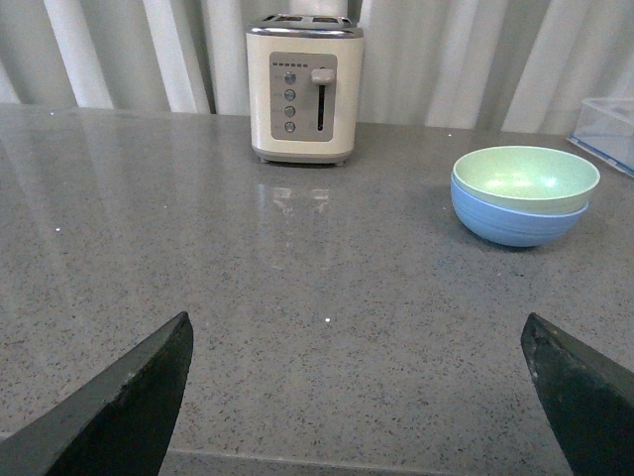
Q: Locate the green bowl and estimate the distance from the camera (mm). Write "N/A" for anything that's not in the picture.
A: x=525, y=178, 460 mm
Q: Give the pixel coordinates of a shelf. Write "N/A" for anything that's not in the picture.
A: N/A
